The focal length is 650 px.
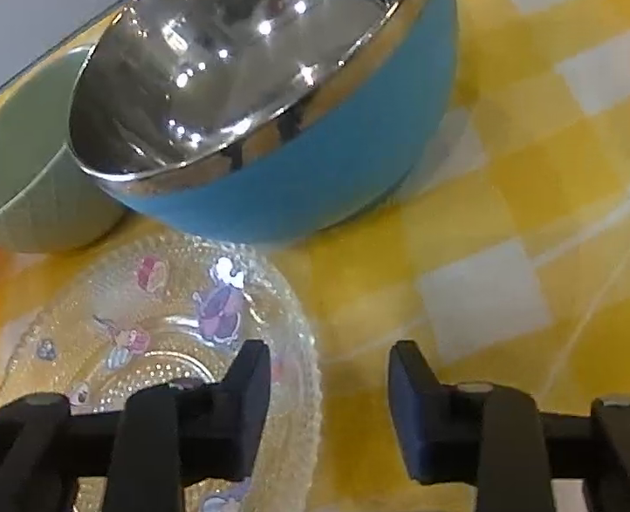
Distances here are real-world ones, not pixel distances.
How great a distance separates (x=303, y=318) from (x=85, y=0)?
1628 millimetres

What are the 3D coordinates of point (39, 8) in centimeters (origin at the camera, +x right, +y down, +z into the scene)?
(-74.0, -64.4, 154.0)

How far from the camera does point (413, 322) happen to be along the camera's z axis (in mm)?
182

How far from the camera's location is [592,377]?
14.8cm

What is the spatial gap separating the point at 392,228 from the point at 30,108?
7.58 inches

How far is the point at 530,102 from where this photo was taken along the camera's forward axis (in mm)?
201

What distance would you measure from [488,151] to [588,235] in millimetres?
47

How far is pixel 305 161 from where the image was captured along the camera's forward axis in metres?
0.154

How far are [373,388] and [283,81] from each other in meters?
0.103

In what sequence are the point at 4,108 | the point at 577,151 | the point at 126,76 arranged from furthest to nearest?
the point at 4,108 → the point at 126,76 → the point at 577,151

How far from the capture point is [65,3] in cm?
153.9

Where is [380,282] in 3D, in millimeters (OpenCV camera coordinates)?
(19, 8, 195)

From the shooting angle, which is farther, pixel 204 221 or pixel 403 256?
pixel 403 256

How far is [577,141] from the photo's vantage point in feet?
0.604

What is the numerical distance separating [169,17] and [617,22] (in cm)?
15.9

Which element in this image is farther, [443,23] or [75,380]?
[75,380]

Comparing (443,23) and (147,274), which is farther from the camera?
(147,274)

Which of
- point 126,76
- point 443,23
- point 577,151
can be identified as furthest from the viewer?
point 126,76

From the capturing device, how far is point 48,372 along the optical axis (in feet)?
0.800

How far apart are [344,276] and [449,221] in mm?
37

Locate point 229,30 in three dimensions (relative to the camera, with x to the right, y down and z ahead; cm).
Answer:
(-3.0, -7.8, 21.8)

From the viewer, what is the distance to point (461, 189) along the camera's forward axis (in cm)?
19.7

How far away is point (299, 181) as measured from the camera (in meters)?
0.160
